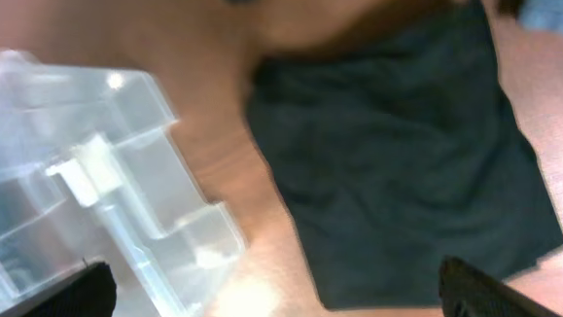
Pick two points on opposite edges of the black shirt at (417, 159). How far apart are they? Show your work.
Real size ~ 19.4 cm
Endpoints: (288, 206), (515, 124)
Apparent size = sqrt((515 - 288)**2 + (206 - 124)**2) = 241 px
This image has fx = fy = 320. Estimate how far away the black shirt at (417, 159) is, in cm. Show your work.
Distance from the camera = focal length * real size / apparent size = 320 * 19.4 / 241 = 25.8 cm
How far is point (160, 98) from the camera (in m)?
0.346
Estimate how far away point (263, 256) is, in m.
0.354
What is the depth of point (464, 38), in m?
0.214
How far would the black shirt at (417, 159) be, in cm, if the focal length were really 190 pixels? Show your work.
Distance from the camera = focal length * real size / apparent size = 190 * 19.4 / 241 = 15.3 cm
